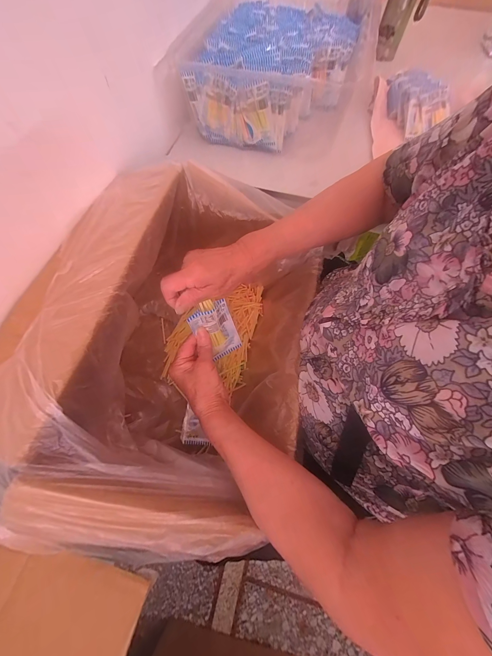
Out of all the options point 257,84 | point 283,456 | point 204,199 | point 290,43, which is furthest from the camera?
point 290,43

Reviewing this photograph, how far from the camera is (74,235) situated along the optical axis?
0.322 m

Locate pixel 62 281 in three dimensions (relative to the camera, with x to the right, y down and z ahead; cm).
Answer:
(-20.7, -5.2, 28.2)

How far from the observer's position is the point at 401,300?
220 mm

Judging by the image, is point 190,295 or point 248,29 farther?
point 248,29

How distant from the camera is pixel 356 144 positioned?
2.027 ft

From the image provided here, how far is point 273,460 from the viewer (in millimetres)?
276

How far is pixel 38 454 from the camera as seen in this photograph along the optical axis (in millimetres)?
204

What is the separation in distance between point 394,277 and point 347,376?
0.335 ft

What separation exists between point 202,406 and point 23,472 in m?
0.174

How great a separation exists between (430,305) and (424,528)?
0.517ft

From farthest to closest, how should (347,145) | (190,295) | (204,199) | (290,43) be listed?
(347,145) > (290,43) > (204,199) > (190,295)

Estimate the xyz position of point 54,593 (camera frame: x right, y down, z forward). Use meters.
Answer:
(-0.188, 0.261, 0.246)

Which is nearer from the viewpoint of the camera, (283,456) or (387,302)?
(387,302)

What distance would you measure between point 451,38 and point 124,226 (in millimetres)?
1410

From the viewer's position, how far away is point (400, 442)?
19.4 cm

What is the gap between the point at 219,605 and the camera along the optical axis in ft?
2.319

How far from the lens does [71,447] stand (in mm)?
217

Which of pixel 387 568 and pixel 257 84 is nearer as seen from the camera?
pixel 387 568

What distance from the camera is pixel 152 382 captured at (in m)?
0.487

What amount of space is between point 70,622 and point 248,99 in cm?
73.2

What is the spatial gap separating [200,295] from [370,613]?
0.309 metres

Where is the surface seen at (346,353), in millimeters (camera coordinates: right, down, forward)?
(103, 27, 259)
